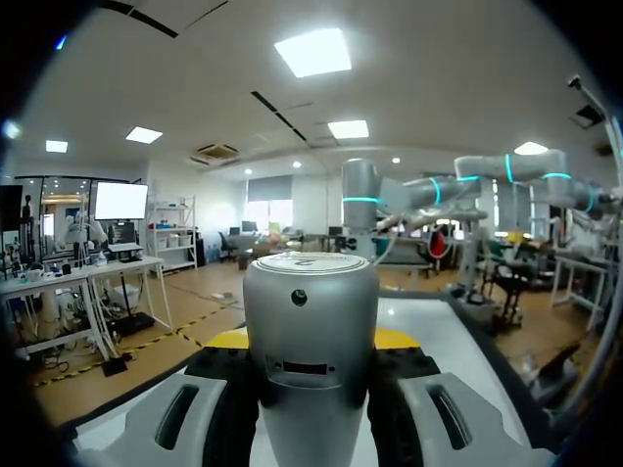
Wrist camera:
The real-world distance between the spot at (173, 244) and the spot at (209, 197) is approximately 1.73 meters.
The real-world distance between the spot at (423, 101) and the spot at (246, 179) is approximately 5.01 meters.
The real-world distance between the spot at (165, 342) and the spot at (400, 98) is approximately 3.70 meters.
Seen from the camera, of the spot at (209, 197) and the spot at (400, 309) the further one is the spot at (209, 197).
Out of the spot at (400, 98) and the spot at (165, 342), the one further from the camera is the spot at (400, 98).
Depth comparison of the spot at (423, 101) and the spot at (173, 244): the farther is the spot at (173, 244).
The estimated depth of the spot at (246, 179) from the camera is 5.72 meters.
